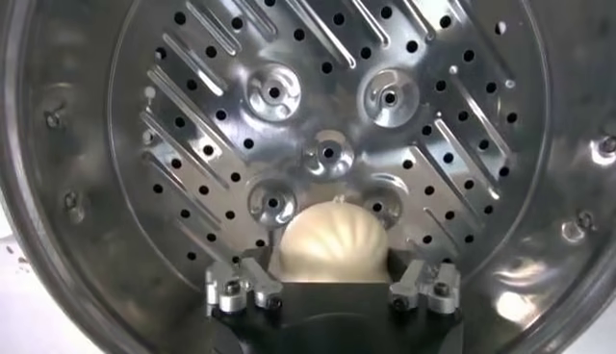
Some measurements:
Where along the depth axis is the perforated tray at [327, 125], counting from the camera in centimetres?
20.3

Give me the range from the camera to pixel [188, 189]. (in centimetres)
21.8

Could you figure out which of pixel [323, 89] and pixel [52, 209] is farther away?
pixel [323, 89]

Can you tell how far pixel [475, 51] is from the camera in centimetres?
19.2

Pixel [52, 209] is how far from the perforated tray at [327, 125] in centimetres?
15.5

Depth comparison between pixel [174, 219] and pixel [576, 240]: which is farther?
pixel [174, 219]

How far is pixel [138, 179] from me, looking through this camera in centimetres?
21.1

